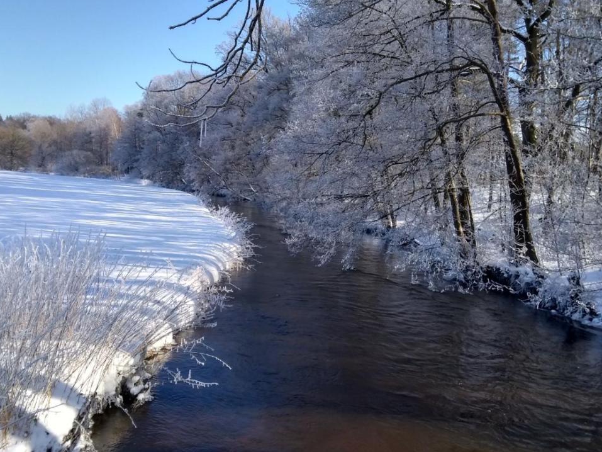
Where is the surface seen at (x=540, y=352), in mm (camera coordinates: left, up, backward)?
(-3848, -2035, -7268)

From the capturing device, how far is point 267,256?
13.7 metres

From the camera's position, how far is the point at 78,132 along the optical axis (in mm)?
69396

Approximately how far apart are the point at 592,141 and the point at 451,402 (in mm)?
7203

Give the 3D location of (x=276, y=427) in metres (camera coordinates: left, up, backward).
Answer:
(0.26, -2.16, -4.74)

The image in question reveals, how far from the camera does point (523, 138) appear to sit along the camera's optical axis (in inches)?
441

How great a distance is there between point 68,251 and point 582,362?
737 cm

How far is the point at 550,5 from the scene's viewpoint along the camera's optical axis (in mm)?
10260

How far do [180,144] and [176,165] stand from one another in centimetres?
413

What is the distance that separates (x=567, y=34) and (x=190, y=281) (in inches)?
280

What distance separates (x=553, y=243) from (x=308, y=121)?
791 centimetres

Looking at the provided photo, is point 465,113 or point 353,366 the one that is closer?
point 353,366

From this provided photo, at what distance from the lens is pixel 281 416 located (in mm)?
4970

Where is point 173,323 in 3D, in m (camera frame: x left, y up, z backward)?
(1.82, -1.39, -6.38)

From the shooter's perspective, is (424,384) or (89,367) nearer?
(89,367)

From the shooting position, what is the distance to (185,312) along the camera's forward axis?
22.2 ft

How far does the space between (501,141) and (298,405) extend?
25.9ft

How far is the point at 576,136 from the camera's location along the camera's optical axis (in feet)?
33.5

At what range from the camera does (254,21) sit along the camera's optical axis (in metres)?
2.18

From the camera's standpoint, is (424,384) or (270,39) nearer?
(424,384)

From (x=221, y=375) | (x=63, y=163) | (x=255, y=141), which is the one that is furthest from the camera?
(x=63, y=163)

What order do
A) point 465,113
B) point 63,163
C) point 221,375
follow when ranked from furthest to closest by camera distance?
point 63,163, point 465,113, point 221,375

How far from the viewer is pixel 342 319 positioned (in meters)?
8.27
